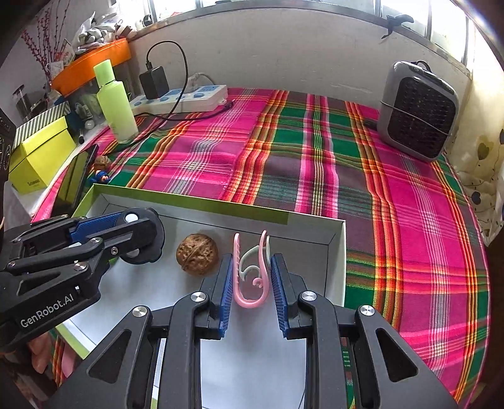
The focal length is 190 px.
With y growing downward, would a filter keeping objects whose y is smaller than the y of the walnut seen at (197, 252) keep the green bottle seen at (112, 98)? yes
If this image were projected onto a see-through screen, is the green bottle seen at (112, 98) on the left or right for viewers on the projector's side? left
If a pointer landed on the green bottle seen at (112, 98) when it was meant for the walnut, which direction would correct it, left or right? right
